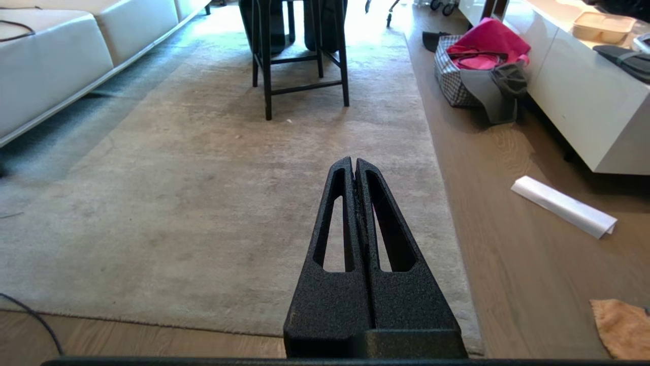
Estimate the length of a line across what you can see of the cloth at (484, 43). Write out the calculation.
Real size ≈ 37.7 cm
Opposite edges: (454, 43), (527, 43)
Size in pixels = 527 − 454 = 73 px
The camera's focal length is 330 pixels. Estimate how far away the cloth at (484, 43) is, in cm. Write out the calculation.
Distance from the camera = focal length × real size / size in pixels = 330 × 37.7 / 73 = 170.4 cm
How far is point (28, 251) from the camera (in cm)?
96.7
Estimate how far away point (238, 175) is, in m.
1.236
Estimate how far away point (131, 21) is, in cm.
170.2
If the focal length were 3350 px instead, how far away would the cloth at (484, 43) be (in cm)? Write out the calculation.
Distance from the camera = focal length × real size / size in pixels = 3350 × 37.7 / 73 = 1730.1 cm
